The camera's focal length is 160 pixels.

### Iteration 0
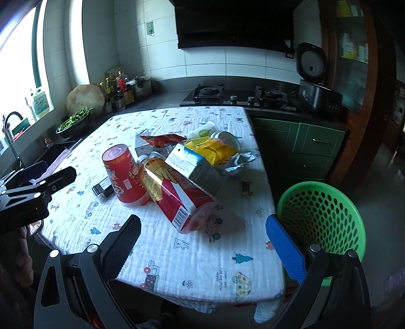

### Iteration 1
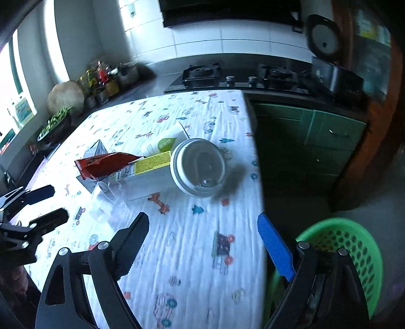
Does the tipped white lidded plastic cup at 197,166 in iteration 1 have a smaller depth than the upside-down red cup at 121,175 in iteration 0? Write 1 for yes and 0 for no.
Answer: 1
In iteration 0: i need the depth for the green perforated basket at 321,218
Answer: ~355 millimeters
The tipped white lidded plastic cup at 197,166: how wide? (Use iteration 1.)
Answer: ~84 millimeters
